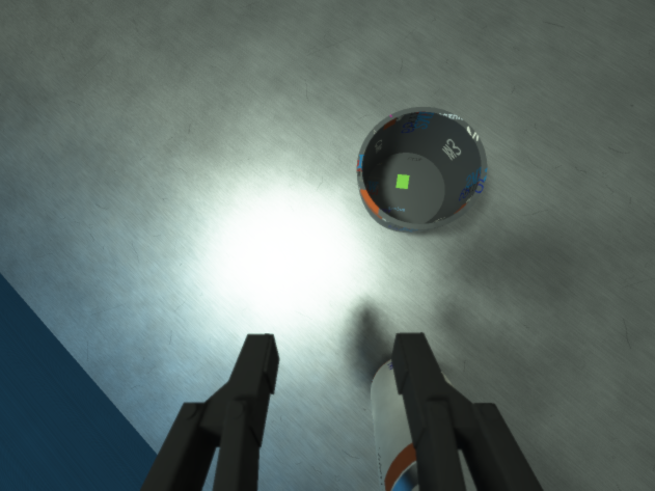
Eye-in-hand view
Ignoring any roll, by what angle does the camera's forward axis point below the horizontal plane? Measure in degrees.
About 83 degrees.
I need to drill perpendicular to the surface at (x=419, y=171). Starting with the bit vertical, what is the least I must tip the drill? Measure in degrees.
About 0 degrees.
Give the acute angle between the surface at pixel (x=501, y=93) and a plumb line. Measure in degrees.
About 90 degrees.
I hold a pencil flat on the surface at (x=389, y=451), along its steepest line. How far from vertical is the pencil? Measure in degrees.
About 0 degrees.
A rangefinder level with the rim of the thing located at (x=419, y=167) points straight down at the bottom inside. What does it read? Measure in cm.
About 5.7 cm.
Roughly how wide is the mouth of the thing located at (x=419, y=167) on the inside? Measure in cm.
About 7.7 cm.
